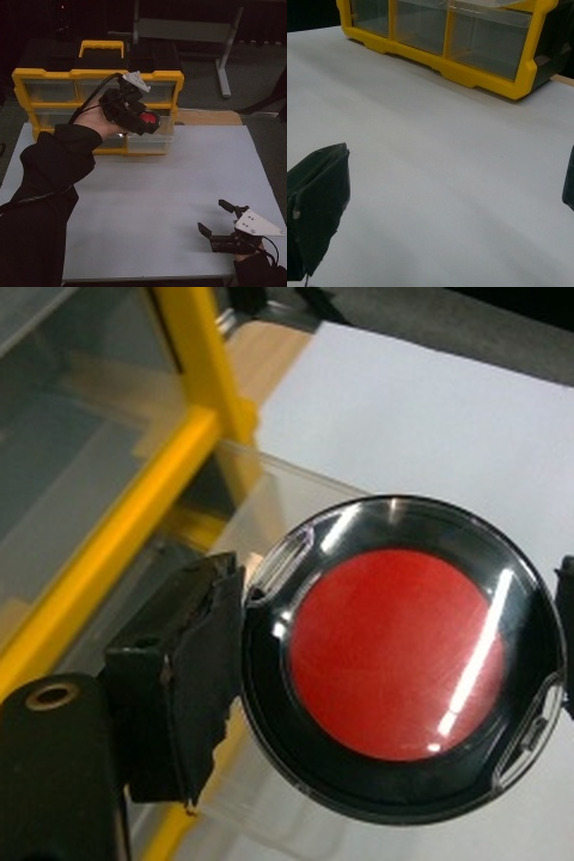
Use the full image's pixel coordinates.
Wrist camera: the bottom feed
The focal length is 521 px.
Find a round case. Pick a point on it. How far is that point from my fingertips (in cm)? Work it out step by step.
Where the fingertips would meet: at (393, 609), depth: about 11.4 cm
Round case: at (388, 646), depth: about 8.5 cm
Ahead = object depth - fingertip depth = 8.5 - 11.4 = -2.9 cm
Right of the fingertips: about -0.3 cm
Down from the fingertips: about 0.4 cm
Distance = sqrt(ahead^2 + right^2 + down^2) = sqrt((-2.9)^2 + (-0.3)^2 + 0.4^2) = 2.9 cm
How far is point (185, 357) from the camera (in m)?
0.17
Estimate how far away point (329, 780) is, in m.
0.08
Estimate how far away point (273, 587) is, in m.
0.09
